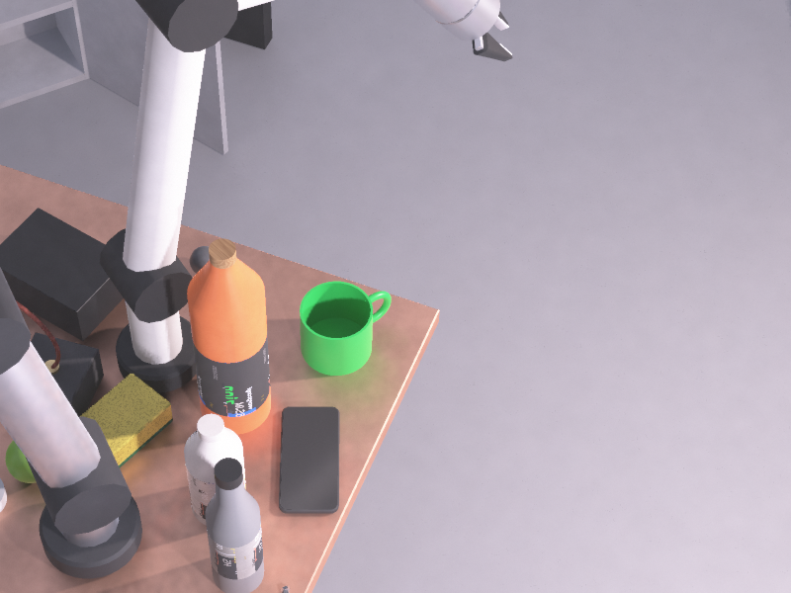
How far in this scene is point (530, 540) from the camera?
2.812 m

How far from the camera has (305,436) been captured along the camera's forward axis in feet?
6.580

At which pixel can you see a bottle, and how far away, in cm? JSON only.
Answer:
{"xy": [230, 339], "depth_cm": 185.3}

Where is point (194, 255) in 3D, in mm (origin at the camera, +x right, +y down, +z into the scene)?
(-263, -54, 2136)

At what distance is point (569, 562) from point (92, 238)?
110.0 cm

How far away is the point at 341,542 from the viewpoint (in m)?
2.798

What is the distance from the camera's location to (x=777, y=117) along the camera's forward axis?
3.433 meters

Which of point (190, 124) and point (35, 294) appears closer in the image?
point (190, 124)

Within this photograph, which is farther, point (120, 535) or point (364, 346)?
point (364, 346)

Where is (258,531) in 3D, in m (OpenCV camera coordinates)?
(-0.151, 0.259, 1.802)

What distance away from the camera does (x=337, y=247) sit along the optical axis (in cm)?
318.6

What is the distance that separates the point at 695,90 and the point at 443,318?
2.697 ft

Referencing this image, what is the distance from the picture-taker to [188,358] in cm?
203.8

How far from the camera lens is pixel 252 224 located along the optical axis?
3.214 m

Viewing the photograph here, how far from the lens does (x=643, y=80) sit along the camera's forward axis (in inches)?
137.22

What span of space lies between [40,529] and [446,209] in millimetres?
1522

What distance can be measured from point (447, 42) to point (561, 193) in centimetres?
47.9

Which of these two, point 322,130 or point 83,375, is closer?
point 83,375
